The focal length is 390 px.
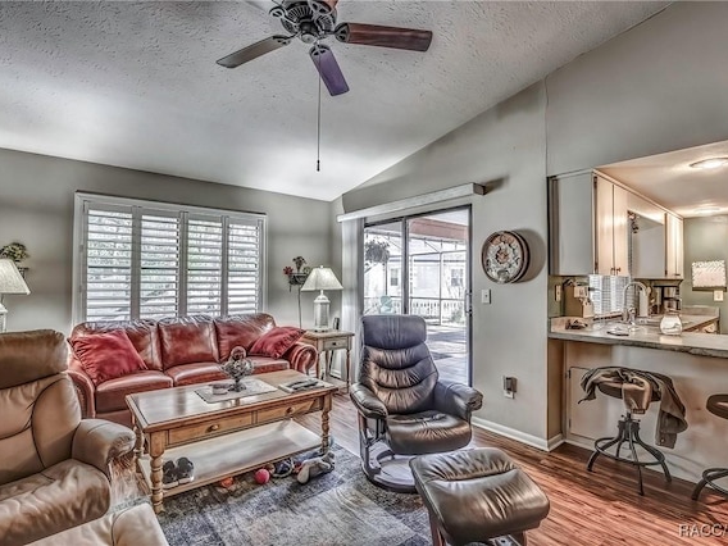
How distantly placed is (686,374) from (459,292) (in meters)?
1.99

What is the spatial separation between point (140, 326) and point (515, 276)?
3708 millimetres

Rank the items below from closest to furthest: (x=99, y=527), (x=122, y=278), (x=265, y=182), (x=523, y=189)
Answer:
(x=99, y=527)
(x=523, y=189)
(x=122, y=278)
(x=265, y=182)

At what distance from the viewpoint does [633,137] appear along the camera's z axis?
2.88 metres

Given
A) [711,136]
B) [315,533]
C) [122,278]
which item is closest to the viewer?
[315,533]

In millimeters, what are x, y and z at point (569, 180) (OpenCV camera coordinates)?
(1719, -775, 3236)

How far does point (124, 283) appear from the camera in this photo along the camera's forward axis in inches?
163

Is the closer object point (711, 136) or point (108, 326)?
point (711, 136)

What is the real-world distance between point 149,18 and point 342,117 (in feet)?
5.55

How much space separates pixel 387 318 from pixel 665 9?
303 cm

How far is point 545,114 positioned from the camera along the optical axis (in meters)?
3.33

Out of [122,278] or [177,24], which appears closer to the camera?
[177,24]

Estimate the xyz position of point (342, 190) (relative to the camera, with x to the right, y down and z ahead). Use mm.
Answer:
(-296, -1159, 5438)

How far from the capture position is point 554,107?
10.8 ft

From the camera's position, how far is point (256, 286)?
201 inches

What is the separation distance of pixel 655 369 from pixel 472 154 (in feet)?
7.91

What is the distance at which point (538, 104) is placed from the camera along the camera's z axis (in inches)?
133

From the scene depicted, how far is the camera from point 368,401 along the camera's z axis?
261 centimetres

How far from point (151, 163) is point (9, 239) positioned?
144 centimetres

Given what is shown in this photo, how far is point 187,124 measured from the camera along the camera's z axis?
354 centimetres

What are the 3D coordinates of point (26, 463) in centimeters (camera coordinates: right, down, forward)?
(-174, 98, 200)

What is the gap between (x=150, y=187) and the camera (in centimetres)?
434
